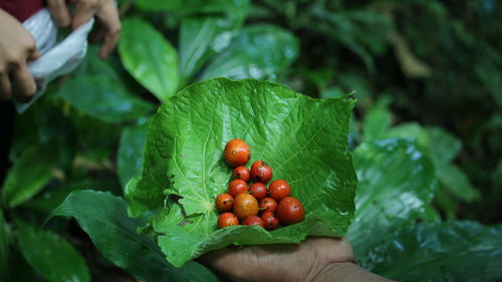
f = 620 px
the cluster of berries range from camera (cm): 67
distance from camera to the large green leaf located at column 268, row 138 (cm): 71
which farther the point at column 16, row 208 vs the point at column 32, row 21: point at column 16, row 208
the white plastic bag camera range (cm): 78
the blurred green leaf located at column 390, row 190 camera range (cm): 87
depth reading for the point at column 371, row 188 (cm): 88
